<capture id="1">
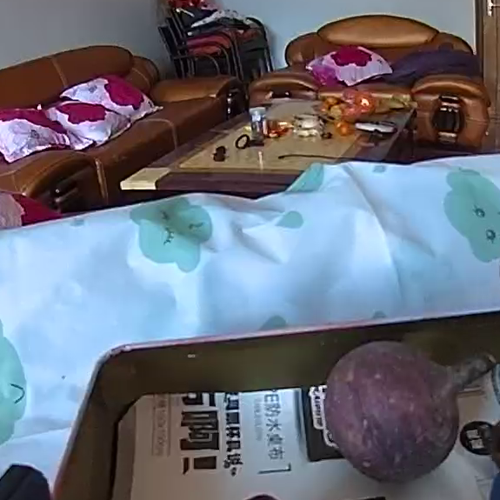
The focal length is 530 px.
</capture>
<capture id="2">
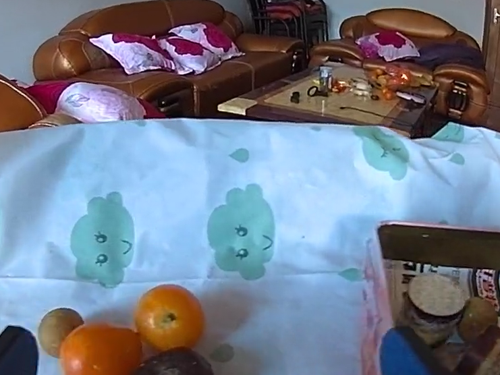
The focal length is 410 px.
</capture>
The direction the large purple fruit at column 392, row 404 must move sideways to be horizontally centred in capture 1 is left.
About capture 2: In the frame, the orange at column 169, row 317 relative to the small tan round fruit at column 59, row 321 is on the right.
